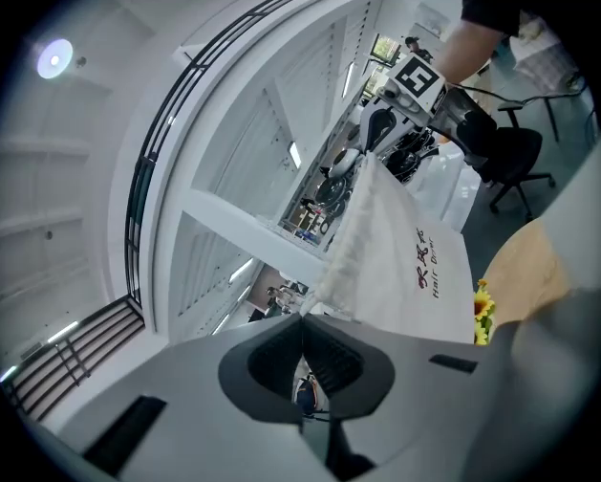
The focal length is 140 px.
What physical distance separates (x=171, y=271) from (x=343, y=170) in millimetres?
1981

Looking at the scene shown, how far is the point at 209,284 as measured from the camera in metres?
2.950

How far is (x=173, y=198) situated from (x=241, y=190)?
1.320 metres

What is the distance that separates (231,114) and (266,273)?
5.638m

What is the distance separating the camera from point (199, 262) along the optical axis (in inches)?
85.15

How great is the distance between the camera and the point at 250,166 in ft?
6.940

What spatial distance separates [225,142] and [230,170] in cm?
71.5

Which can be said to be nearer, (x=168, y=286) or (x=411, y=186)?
(x=411, y=186)

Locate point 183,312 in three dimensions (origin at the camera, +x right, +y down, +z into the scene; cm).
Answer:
(-223.7, 136.2, 215.9)

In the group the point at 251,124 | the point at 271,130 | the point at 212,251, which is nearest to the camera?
the point at 251,124

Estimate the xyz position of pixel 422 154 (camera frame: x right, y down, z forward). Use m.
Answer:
(1.099, -0.784, 0.955)

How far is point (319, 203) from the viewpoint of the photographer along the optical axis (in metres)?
1.229

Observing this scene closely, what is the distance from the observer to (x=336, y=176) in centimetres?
118.0

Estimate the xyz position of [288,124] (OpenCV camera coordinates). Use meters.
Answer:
(-0.199, -1.856, 1.945)

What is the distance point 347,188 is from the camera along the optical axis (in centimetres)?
104.3

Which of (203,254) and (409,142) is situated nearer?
(409,142)

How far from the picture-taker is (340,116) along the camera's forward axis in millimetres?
916

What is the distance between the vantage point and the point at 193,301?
2.483 m

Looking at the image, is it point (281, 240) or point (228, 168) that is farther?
point (228, 168)

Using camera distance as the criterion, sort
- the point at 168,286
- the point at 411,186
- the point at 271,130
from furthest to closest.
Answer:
the point at 271,130 → the point at 168,286 → the point at 411,186

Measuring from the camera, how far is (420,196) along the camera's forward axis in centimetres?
137.9

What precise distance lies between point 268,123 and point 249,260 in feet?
10.410

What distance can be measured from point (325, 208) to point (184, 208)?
1.214 m
